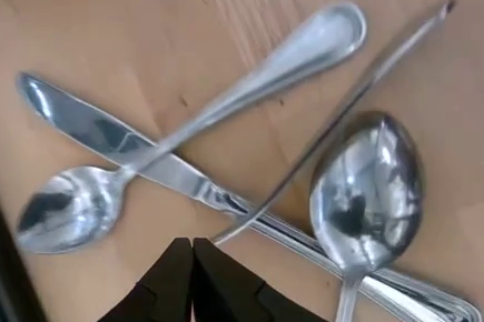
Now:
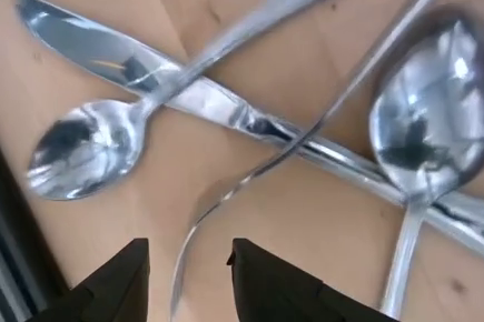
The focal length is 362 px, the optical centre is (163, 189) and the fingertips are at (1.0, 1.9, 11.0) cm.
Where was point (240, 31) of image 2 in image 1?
[206, 117]
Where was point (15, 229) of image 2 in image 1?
[4, 274]
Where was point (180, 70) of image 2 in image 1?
[154, 146]
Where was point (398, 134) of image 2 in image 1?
[338, 210]
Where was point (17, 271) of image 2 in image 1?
[3, 311]
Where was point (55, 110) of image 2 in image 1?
[44, 172]
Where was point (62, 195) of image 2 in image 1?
[48, 250]
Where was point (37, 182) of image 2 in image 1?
[26, 236]
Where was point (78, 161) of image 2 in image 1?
[62, 221]
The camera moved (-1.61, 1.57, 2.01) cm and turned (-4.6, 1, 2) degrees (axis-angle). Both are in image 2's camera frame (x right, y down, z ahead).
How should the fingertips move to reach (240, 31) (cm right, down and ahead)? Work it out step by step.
Match in image 1: (206, 117)
Lens distortion: small
Corrected for the turn = (206, 117) rotated by (4.6, -1, -2) degrees = (197, 85)
Disparity in y = 85 - 31 = 54 px
Pixels from centre = 85 - 189 = -104 px
Depth = (focal length × move down - pixels from centre × move ahead) / disparity = (362 × 1.57 - (-104) × 2.01) / 54 = (568.34 - (-209.04)) / 54 = 777.38 / 54 = 14.4 cm
Right of the camera = (x - centre x) × depth / focal length = (240 - 163) × 14.4 / 362 = 3.1 cm
Down from the camera = (y - centre y) × depth / focal length = (31 - 189) × 14.4 / 362 = -6.3 cm
Offset = (right, down, depth) - fingertips = (3.1, -6.3, 14.4) - (1.0, 1.9, 11.0) = (2.1, -8.2, 3.4) cm
Between the fingers? no
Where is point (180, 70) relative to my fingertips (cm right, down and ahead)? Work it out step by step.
Match in image 1: (154, 146)
Lens distortion: small
Corrected for the turn = (154, 146) rotated by (4.6, -1, -2) degrees = (145, 117)
Disparity in y = 117 - 70 = 47 px
Pixels from centre = 117 - 189 = -72 px
Depth = (focal length × move down - pixels from centre × move ahead) / disparity = (362 × 1.57 - (-72) × 2.01) / 47 = (568.34 - (-144.72)) / 47 = 713.06 / 47 = 15.2 cm
Right of the camera = (x - centre x) × depth / focal length = (180 - 163) × 15.2 / 362 = 0.7 cm
Down from the camera = (y - centre y) × depth / focal length = (70 - 189) × 15.2 / 362 = -5.0 cm
Offset = (right, down, depth) - fingertips = (0.7, -5.0, 15.2) - (1.0, 1.9, 11.0) = (-0.3, -6.9, 4.2) cm
Between the fingers? no
